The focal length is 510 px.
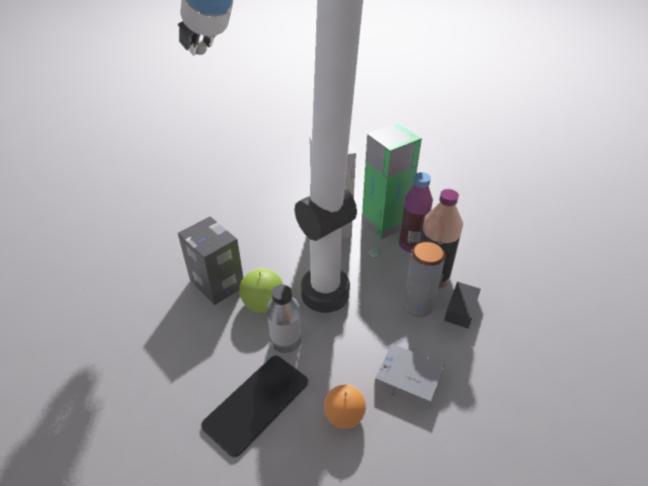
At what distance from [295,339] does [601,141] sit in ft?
3.277

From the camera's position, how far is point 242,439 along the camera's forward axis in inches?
27.90

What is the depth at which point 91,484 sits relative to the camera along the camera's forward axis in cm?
67.2

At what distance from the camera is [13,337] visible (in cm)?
84.7

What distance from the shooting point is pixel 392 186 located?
94.4 centimetres

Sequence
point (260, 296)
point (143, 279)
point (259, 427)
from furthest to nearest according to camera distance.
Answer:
point (143, 279)
point (260, 296)
point (259, 427)

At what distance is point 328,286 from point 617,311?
0.511 m

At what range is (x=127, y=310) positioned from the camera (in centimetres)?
89.1

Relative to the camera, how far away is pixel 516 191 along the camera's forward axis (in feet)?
3.753

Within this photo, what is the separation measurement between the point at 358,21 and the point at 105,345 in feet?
2.096

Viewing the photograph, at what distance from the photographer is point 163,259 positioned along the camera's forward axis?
3.228 feet

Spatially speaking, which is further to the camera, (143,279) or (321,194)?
(143,279)

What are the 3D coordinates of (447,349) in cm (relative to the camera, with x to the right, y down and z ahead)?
(20.2, 17.5, 83.0)

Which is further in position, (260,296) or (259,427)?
(260,296)

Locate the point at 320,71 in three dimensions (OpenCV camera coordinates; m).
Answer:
(-0.004, -0.203, 0.598)

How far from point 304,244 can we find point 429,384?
0.388 meters

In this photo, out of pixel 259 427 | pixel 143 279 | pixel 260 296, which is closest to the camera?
pixel 259 427

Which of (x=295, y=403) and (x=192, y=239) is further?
(x=192, y=239)

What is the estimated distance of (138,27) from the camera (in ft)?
6.189

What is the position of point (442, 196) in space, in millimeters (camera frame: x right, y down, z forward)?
(192, -74, 816)

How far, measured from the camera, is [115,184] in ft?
3.818

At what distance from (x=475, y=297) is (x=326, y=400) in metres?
0.330

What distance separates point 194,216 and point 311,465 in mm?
592
